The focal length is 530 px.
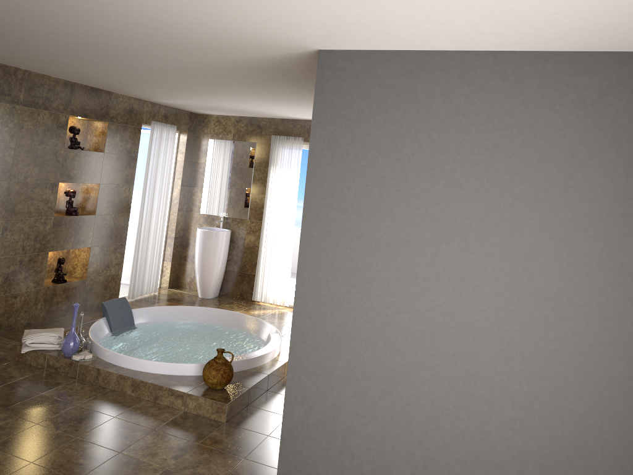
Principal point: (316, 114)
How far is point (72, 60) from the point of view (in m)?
4.38

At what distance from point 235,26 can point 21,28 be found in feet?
5.05

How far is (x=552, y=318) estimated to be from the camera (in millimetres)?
2548

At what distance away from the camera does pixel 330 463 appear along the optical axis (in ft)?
9.24

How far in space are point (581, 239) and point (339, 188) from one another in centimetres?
124

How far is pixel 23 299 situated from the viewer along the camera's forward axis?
5.26 m

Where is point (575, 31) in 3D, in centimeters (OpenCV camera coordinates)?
(115, -37, 237)

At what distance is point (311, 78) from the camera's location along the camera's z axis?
13.7ft

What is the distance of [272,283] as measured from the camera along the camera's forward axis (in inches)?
279

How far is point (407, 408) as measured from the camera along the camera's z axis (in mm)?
2721

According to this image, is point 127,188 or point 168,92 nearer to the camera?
point 168,92

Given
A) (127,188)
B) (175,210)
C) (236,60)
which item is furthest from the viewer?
(175,210)

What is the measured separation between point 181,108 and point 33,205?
2.50 m

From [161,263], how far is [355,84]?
5539 millimetres

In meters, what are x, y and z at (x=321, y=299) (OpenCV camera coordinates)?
(0.03, 1.02, 2.96)

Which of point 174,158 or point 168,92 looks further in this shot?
point 174,158

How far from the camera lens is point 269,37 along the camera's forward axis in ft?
9.85

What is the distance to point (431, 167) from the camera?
2848 mm

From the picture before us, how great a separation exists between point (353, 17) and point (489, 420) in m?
2.04

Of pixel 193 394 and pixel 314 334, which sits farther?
pixel 193 394

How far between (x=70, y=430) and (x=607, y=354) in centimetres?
319

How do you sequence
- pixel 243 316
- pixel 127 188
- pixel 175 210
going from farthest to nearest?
1. pixel 175 210
2. pixel 127 188
3. pixel 243 316

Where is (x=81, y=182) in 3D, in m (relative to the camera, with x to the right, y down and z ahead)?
(-2.59, 0.74, 5.88)
